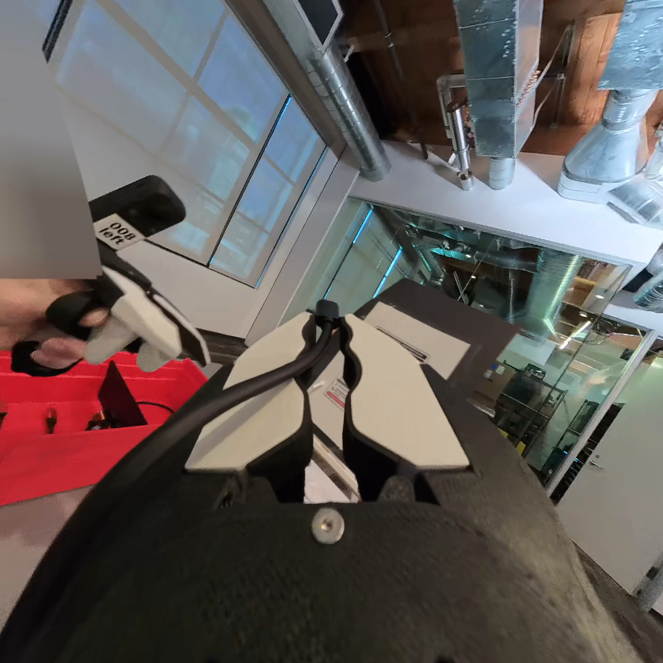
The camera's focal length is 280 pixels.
Work out how far the spot at pixel column 270, row 105 is from the camera's viewpoint.
=> Roughly 9.3 feet.
Please identify which of the spot at pixel column 537, row 231 and the spot at pixel column 265, row 174 is nearest the camera.
=> The spot at pixel column 537, row 231 is closer to the camera.
the spot at pixel column 174, row 146 vs the spot at pixel column 643, row 132, which is further away
=> My answer is the spot at pixel column 174, row 146.
I want to know how far the spot at pixel column 265, row 174 is from the spot at pixel column 174, row 146.
=> Somewhere around 3.1 feet.
